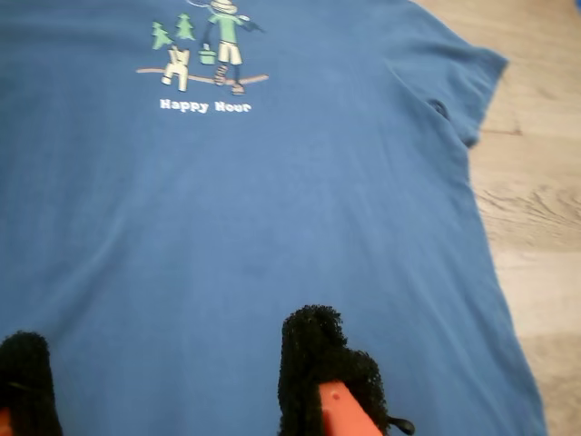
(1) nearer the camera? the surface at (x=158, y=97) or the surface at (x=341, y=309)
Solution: The surface at (x=341, y=309)
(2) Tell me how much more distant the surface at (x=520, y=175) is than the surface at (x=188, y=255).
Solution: 115 mm
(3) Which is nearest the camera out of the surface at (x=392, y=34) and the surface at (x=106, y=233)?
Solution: The surface at (x=106, y=233)
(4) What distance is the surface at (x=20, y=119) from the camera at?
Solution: 233 mm
